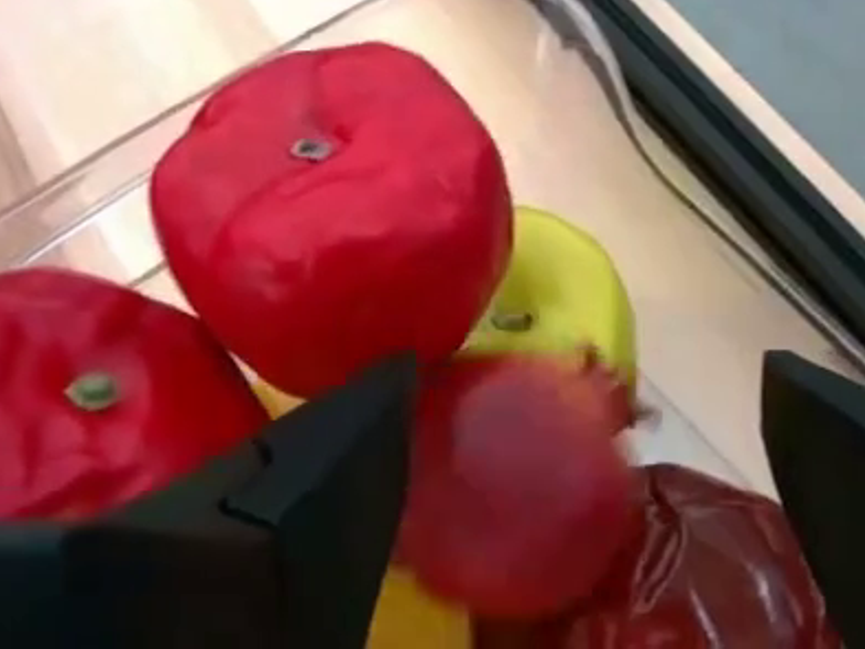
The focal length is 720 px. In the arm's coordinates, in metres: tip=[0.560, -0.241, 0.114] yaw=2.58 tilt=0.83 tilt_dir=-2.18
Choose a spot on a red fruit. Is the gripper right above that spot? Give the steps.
Red fruit: pixel (520, 480)
Spot straight below the gripper: (571, 423)
Gap right in the picture ≈ -0.010 m
Gap up in the picture ≈ -0.011 m
Picture right, in the arm's axes = (cos(yaw), sin(yaw)) = (cos(2.58), sin(2.58)) = (-0.846, 0.533)
Picture up, in the arm's axes = (-sin(yaw), cos(yaw)) = (-0.533, -0.846)
Move = gap right * picture right + gap up * picture up = -0.010 * (-0.846, 0.533) + (-0.011) * (-0.533, -0.846) = (0.014, 0.004) m
Goal = tip + move = (0.560, -0.241) + (0.014, 0.004) = (0.574, -0.237) m
Length of the move = sqrt(0.014^2 + 0.004^2) = 0.015 m
Lined up (within 0.02 m)? 0.015 < 0.02, so yes
